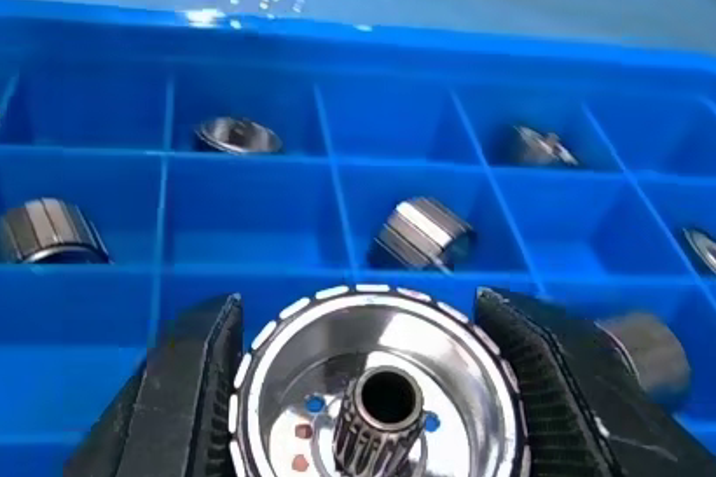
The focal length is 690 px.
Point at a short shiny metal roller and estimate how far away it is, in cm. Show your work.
Pixel: (381, 458)
Endpoints: (238, 473), (518, 401)
Size in the image = √((518 - 238)² + (473 - 401)²) = 289 px
Physical size ≈ 3.3 cm
Distance = focal length · physical size / size in the image = 690 · 3.3 / 289 = 7.9 cm
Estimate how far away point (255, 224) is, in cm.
23.6
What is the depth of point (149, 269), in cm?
18.6
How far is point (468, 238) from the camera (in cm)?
21.8
